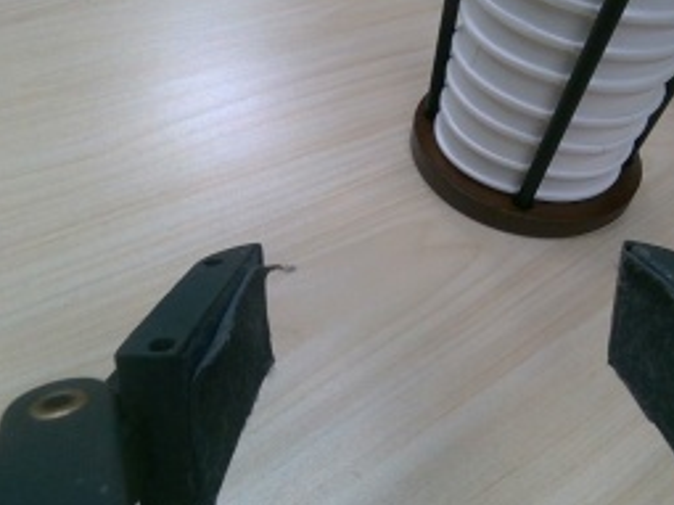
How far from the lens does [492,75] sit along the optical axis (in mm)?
204

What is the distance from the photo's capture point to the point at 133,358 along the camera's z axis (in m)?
0.068

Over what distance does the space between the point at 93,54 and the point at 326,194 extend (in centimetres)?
15.2

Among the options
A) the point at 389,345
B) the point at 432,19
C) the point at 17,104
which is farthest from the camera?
the point at 432,19

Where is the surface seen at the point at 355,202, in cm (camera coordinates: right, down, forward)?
(0.8, -2.1, 24.2)

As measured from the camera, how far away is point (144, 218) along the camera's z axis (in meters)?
0.230

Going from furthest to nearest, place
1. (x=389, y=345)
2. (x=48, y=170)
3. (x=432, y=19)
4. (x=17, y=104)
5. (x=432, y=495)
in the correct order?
(x=432, y=19) > (x=17, y=104) > (x=48, y=170) > (x=389, y=345) > (x=432, y=495)

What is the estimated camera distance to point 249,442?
0.574ft

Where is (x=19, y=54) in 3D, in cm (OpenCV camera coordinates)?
(-15.6, -9.9, 29.6)

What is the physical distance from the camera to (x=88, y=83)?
284 mm

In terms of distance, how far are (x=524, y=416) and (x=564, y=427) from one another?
13mm

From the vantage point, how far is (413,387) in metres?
0.188

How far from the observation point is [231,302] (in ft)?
0.278

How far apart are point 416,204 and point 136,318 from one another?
118mm

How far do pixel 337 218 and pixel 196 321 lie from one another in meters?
0.164

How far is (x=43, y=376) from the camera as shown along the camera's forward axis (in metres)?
0.186

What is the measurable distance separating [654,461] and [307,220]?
15.0 centimetres

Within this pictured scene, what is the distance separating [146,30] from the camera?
0.319 m

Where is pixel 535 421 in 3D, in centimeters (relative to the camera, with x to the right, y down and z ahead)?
(6.5, 5.5, 18.2)

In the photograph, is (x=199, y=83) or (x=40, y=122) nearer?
(x=40, y=122)

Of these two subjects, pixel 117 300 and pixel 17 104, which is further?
pixel 17 104

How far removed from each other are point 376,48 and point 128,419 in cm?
29.1

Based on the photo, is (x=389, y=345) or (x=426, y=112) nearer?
(x=389, y=345)
